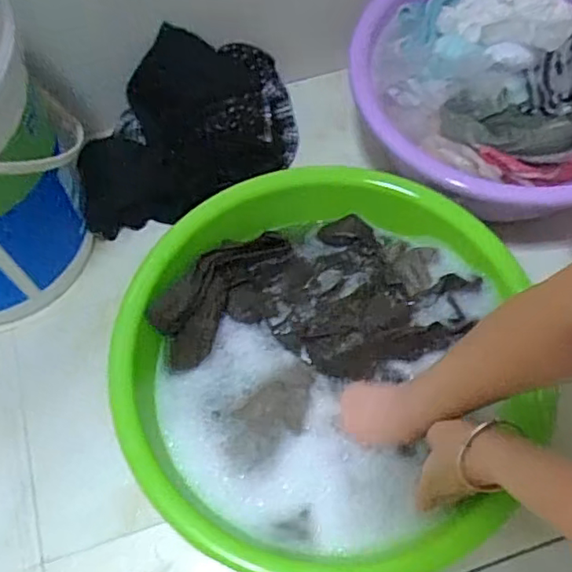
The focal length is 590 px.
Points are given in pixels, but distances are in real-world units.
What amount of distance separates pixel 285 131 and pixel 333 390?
409 mm

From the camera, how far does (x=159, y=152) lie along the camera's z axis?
843mm

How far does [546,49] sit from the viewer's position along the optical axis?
82.4cm

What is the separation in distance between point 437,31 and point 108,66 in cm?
47.1

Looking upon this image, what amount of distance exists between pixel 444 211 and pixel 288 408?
0.284 metres

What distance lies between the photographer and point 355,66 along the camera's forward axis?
77.4 centimetres

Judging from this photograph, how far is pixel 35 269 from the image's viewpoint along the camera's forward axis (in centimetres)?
72.7

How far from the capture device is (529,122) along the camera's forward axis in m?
0.760

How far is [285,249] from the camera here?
2.338ft

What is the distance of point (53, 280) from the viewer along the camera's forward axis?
77.6cm

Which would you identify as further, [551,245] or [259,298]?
[551,245]

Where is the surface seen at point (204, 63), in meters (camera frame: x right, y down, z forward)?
(-0.108, -0.296, 0.788)

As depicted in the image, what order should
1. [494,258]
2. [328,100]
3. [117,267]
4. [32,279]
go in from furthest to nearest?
[328,100] → [117,267] → [32,279] → [494,258]

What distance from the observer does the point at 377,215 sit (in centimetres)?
70.9

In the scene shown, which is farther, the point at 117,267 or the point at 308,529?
the point at 117,267

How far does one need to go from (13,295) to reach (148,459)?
0.322m

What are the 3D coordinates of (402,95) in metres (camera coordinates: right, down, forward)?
(0.155, -0.254, 0.790)

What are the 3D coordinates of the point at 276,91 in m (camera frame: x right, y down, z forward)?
(-0.014, -0.282, 0.860)

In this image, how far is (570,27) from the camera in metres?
0.834

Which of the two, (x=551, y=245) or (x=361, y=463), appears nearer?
(x=361, y=463)

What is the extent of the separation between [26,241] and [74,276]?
0.333ft

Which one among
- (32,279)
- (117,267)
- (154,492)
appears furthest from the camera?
(117,267)

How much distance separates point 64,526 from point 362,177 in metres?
0.529
